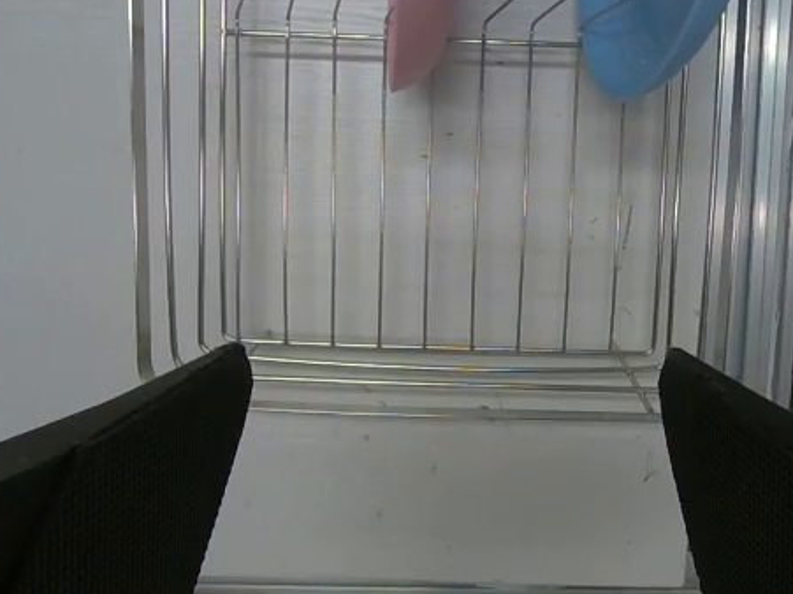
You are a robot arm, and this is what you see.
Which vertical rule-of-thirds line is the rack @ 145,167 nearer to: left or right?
left
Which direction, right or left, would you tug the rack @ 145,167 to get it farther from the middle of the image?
left
